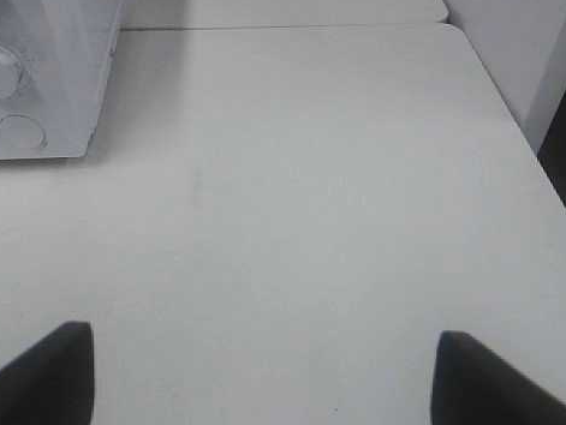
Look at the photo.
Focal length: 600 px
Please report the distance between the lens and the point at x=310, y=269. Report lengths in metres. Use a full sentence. The point at x=310, y=269 appears at a camera distance of 0.451 meters.
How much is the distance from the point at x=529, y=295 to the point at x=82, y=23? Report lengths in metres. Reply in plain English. Straight-line distance, the point at x=529, y=295 to the point at x=82, y=23: 0.421 meters.
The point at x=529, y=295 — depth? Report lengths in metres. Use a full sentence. The point at x=529, y=295 appears at a camera distance of 0.437 meters.
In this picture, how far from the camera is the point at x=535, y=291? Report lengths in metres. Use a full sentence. The camera sees the point at x=535, y=291 at a depth of 0.441 meters.
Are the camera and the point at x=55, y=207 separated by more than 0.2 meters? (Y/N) Y
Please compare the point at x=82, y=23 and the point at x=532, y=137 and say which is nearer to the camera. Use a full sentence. Between the point at x=82, y=23 and the point at x=532, y=137, the one closer to the camera is the point at x=82, y=23.
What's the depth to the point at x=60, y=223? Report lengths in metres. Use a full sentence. The distance between the lens and the point at x=60, y=223 is 0.482 meters.
